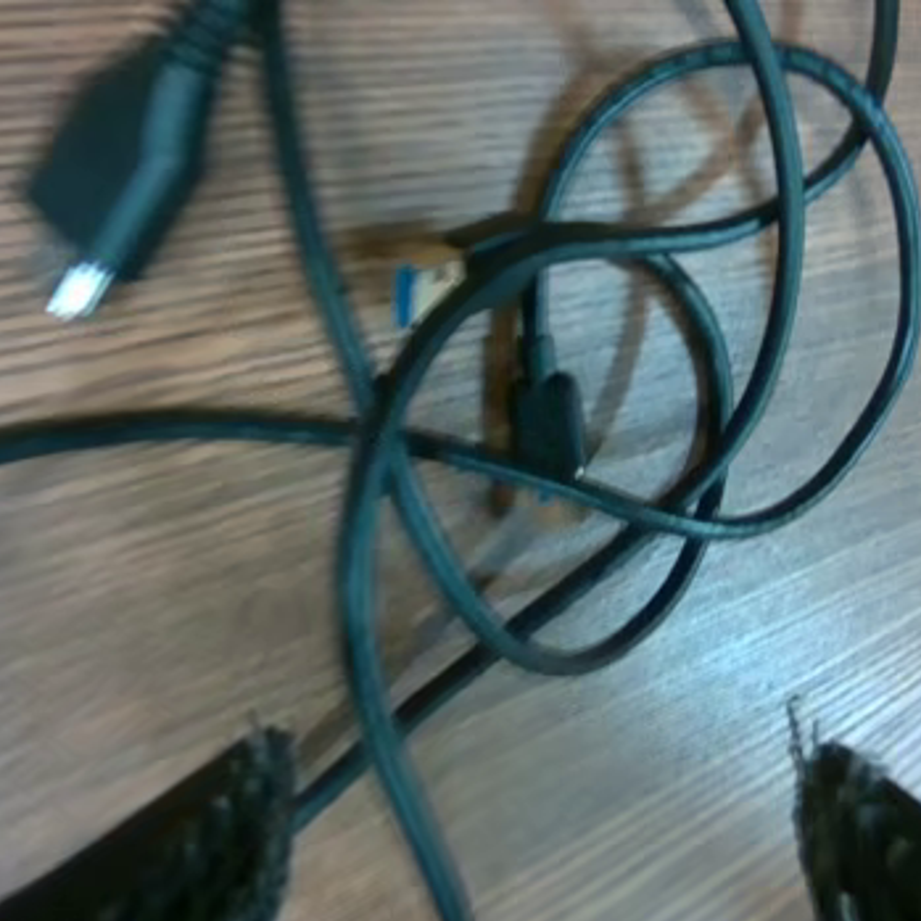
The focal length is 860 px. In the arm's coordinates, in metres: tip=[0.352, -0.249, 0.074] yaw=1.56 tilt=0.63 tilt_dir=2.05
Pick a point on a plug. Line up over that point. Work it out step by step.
Plug: at (117, 175)
Going straight down, the gripper lands at: (313, 578)
Gap right in the image ≈ -0.033 m
Gap up in the image ≈ 0.070 m
Image right, in the arm's axes = (cos(yaw), sin(yaw)) = (cos(1.56), sin(1.56)) = (0.011, 1.000)
Image up, in the arm's axes = (-sin(yaw), cos(yaw)) = (-1.000, 0.011)
Move = gap right × image right + gap up × image up = -0.033 × (0.011, 1.000) + 0.070 × (-1.000, 0.011) = (-0.070, -0.032) m
Target = tip + move = (0.352, -0.249) + (-0.070, -0.032) = (0.282, -0.281) m
Distance to move = √((-0.070)² + (-0.032)²) = 0.077 m
Lined up already (within 0.02 m)? 0.077 ≥ 0.02, so no
